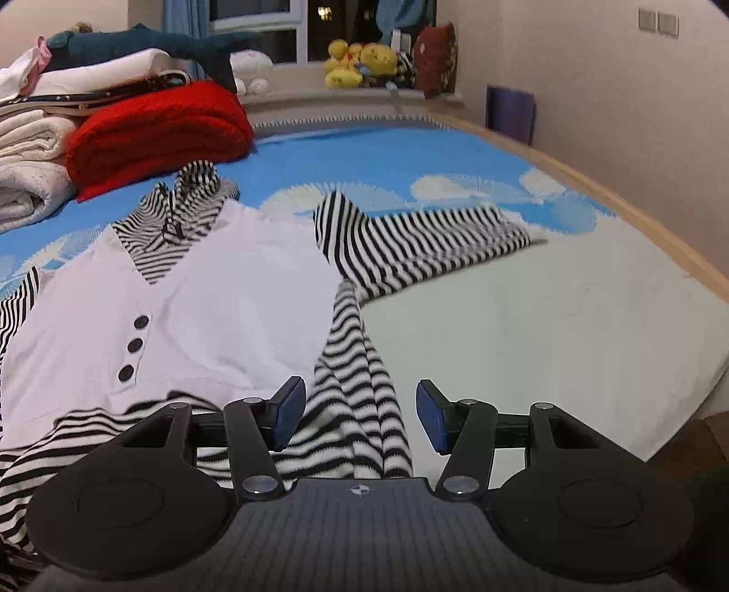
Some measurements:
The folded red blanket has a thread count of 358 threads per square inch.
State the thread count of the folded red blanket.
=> 358 threads per square inch
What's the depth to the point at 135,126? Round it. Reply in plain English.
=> I'd estimate 66 cm.
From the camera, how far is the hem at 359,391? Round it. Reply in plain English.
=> It's roughly 27 cm from the lens.
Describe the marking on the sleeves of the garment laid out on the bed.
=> The sleeves have black and white stripes.
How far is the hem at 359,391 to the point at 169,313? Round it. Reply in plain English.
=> Roughly 24 cm in a straight line.
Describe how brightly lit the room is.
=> Evenly and brightly lit
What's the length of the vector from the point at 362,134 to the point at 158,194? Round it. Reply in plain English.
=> They're about 74 cm apart.
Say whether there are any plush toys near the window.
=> Yes, there are.
